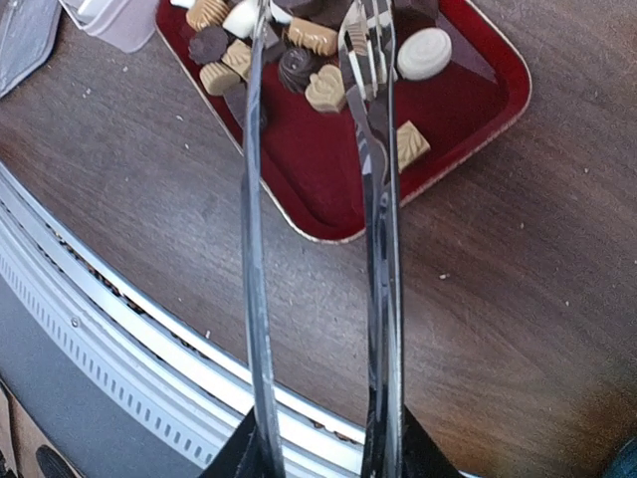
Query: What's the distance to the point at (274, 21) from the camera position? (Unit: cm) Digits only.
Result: 18.3
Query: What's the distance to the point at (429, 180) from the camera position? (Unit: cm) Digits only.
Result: 17.1
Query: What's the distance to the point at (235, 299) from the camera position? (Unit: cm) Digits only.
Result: 22.3
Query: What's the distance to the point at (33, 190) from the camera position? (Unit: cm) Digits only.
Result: 26.8
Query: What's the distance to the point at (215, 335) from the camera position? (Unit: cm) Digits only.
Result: 22.9
